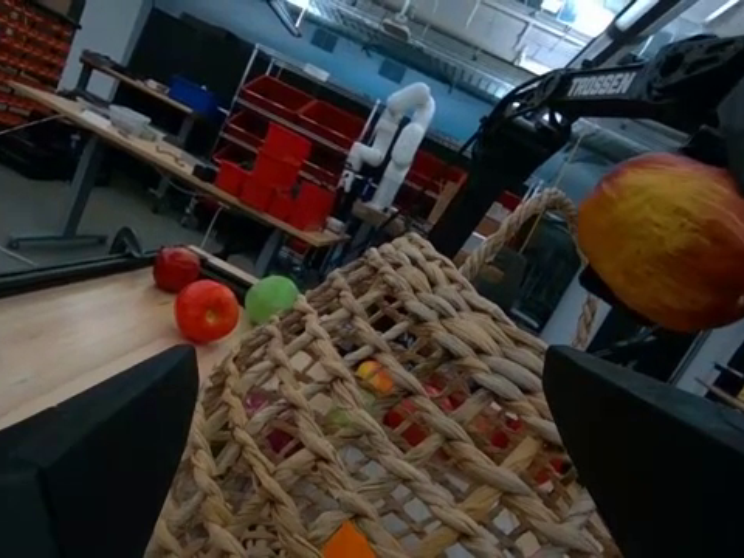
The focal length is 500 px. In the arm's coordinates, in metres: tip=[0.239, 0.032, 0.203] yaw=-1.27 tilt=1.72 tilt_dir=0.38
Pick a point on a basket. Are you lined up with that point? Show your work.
Basket: pixel (513, 501)
Going straight down, the gripper lands: below the image
Error right in the image ≈ 0.058 m
Error up in the image ≈ 0.026 m
Image right, in the arm's axes = (cos(yaw), sin(yaw)) = (cos(-1.27), sin(-1.27)) = (0.296, -0.955)
Image up, in the arm's axes = (-sin(yaw), cos(yaw)) = (0.955, 0.296)
Move = error right · image right + error up · image up = 0.058 · (0.296, -0.955) + 0.026 · (0.955, 0.296) = (0.042, -0.048) m
Target = tip + move = (0.239, 0.032) + (0.042, -0.048) = (0.281, -0.016) m
Length of the move = √(0.042² + (-0.048)²) = 0.064 m
Lined up (within 0.02 m)? 0.064 ≥ 0.02, so no
